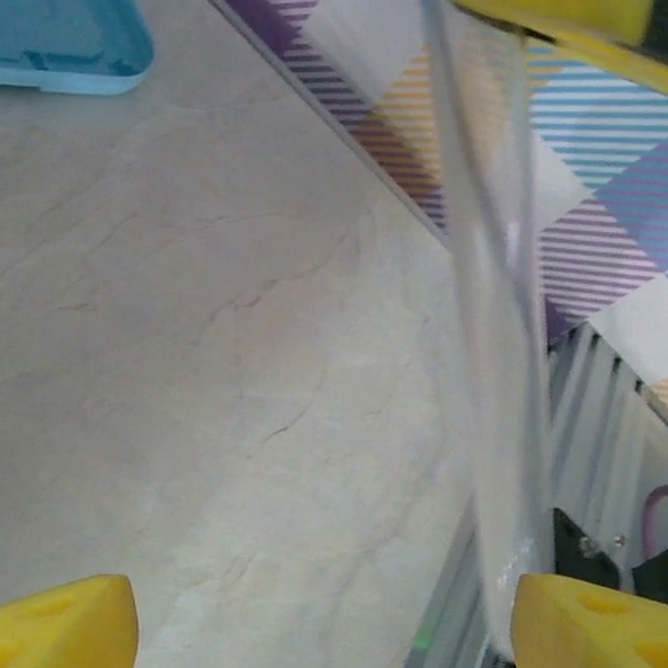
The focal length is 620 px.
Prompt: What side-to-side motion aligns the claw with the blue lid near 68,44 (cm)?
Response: The left/right gap between the gripper fingers and the blue lid near 68,44 measures 13.8 cm left.

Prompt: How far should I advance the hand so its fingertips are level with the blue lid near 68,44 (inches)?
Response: In the gripper's forward direction, the gap from the tips to the blue lid near 68,44 measures 12.4 in.

